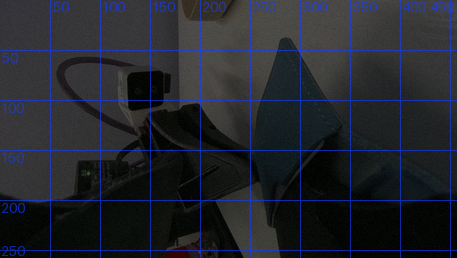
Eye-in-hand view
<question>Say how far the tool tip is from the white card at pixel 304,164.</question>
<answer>2.7 inches.</answer>
